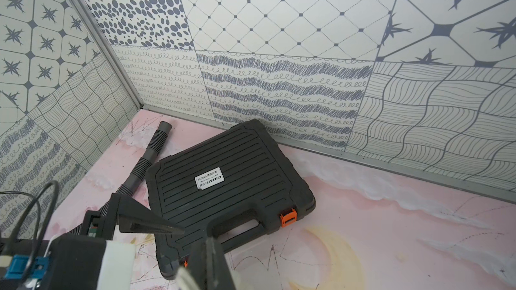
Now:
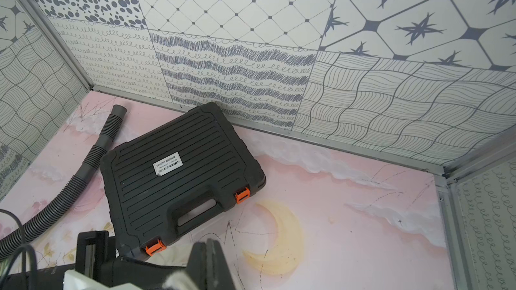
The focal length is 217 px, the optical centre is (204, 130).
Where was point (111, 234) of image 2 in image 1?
[152, 244]
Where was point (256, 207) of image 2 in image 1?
[304, 234]
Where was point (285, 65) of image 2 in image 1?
[336, 79]
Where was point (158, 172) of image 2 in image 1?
[199, 186]
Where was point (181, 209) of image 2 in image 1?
[221, 227]
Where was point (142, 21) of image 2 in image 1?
[190, 42]
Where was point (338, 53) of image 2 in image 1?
[400, 62]
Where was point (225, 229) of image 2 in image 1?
[268, 254]
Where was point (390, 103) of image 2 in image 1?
[474, 119]
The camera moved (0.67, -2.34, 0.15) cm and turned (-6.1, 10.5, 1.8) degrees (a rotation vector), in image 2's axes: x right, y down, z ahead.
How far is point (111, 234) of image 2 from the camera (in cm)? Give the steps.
Same point in image 1: (152, 244)
Lens distortion: small, but non-square pixels can throw off triangulation
Estimated depth: about 55.3 cm
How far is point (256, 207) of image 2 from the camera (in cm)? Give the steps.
Same point in image 1: (304, 234)
Lens distortion: small, but non-square pixels can throw off triangulation
Estimated depth: about 54.6 cm
